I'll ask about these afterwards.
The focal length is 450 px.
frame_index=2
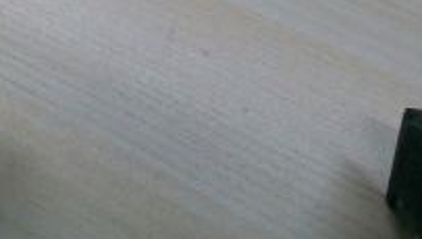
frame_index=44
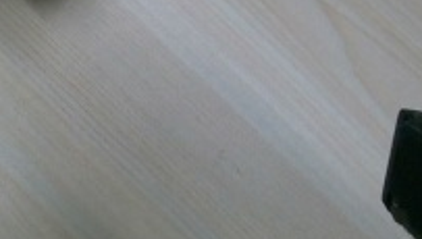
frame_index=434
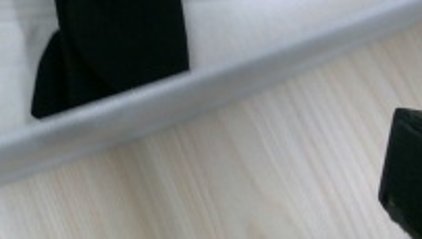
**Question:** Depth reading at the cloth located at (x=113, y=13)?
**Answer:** Roughly 0.239m

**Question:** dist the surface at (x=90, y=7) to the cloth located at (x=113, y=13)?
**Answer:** Roughly 0.013m

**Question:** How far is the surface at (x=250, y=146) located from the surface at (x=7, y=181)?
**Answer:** Roughly 0.142m

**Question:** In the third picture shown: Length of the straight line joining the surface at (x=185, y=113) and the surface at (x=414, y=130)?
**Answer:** Roughly 0.179m

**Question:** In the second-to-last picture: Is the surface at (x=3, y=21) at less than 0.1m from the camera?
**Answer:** No

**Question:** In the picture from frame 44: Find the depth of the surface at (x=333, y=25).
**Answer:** Roughly 0.214m

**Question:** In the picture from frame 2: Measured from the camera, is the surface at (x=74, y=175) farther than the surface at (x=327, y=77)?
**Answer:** No

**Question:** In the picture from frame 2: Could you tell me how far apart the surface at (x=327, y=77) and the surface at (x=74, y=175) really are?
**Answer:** Roughly 0.066m

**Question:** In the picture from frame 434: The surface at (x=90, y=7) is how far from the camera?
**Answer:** Roughly 0.233m

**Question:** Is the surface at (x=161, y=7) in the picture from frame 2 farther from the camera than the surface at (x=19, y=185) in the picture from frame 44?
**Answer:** No

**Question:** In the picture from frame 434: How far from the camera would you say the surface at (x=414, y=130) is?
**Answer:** Roughly 0.090m

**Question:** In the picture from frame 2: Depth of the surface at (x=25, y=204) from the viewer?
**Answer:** Roughly 0.093m

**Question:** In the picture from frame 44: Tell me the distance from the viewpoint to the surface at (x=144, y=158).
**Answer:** Roughly 0.175m

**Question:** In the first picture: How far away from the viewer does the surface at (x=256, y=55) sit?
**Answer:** Roughly 0.117m

